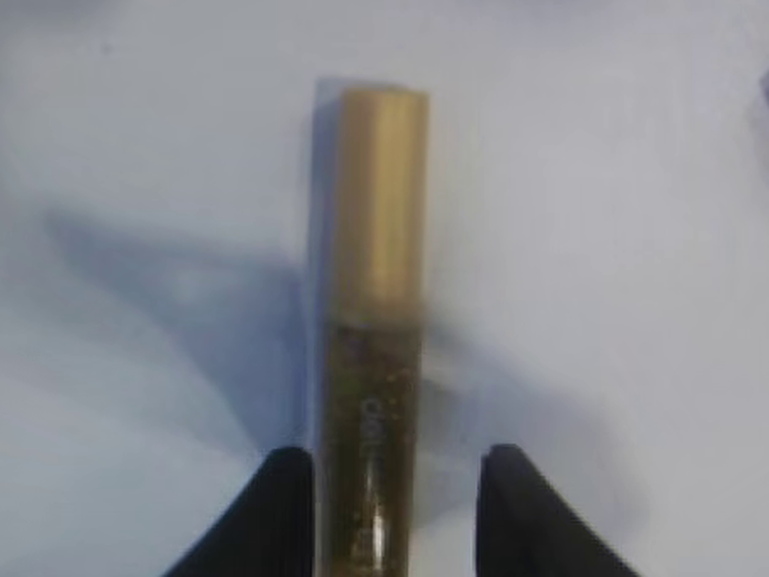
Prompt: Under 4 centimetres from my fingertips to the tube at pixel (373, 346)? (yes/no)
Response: yes

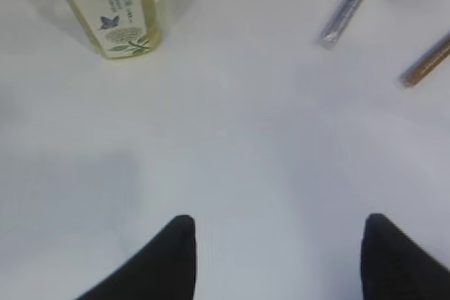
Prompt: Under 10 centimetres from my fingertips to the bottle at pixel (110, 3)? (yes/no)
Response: no

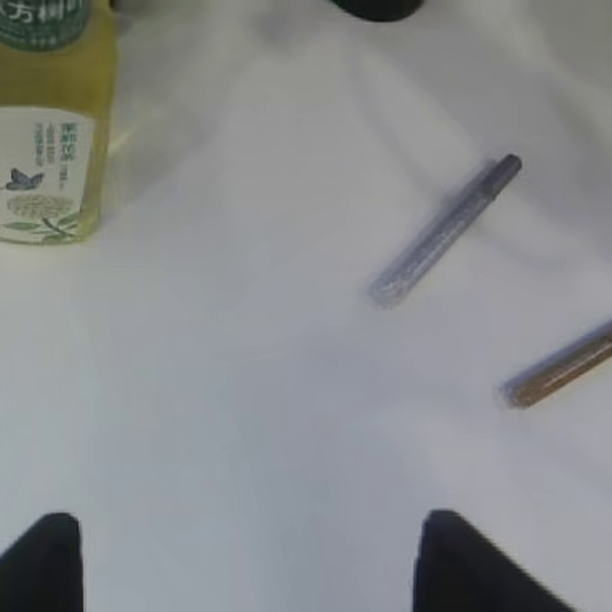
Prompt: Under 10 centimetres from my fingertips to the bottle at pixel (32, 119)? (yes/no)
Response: no

